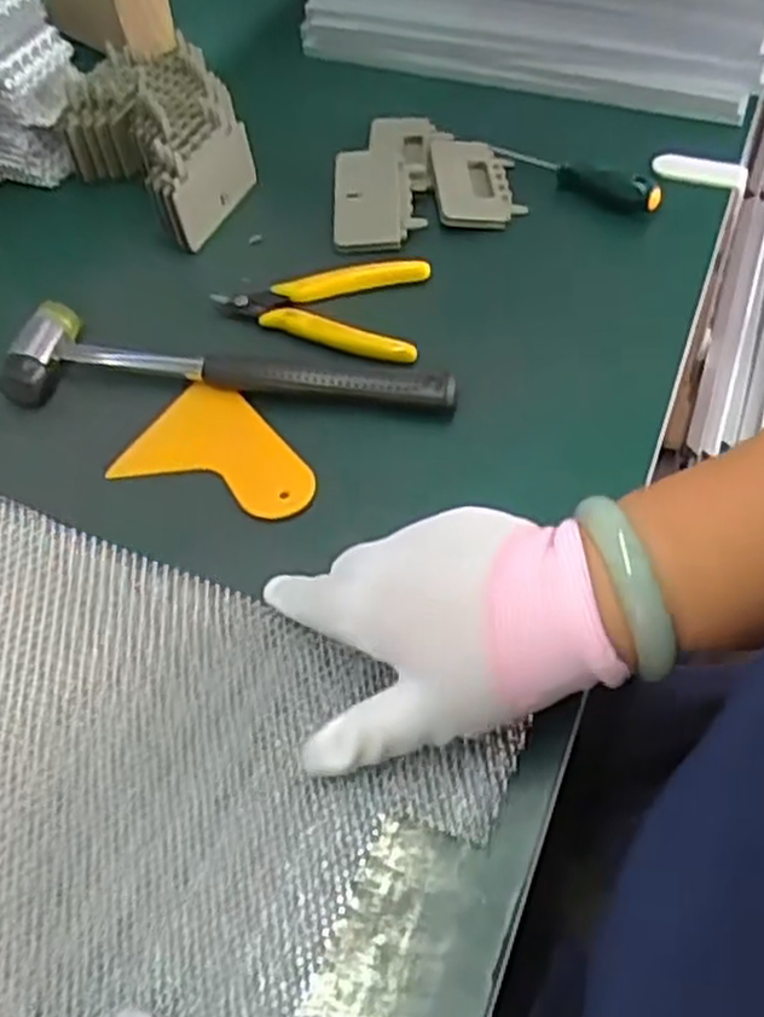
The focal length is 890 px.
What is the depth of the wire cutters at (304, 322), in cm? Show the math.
Endpoints: (212, 298), (431, 269)
Real span ≈ 12.7 cm
Apparent span = sqrt((431 - 212)^2 + (298 - 269)^2) = 221 px
Distance = focal length * real span / apparent span = 890 * 12.7 / 221 = 51.1 cm
